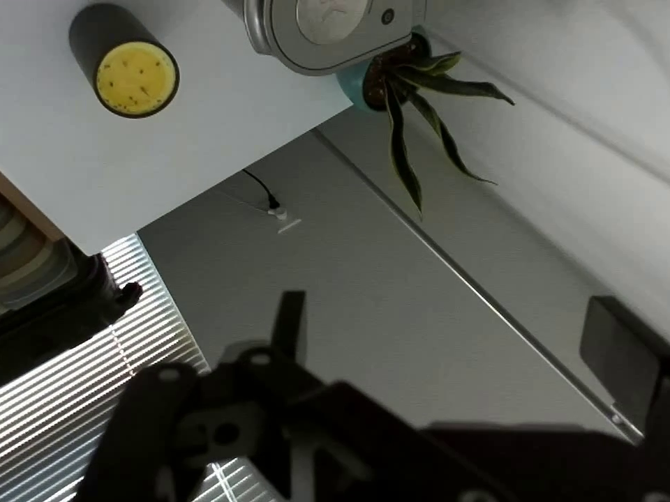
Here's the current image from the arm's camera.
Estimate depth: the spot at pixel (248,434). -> 11.6 centimeters.
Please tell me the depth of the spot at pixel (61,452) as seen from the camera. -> 115.7 centimeters.
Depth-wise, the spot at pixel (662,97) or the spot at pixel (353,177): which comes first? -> The spot at pixel (662,97).
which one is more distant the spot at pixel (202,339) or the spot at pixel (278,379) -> The spot at pixel (202,339).
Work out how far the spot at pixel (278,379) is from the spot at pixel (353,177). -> 124.6 centimeters.
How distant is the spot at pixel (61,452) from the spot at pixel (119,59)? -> 98.4 centimeters.
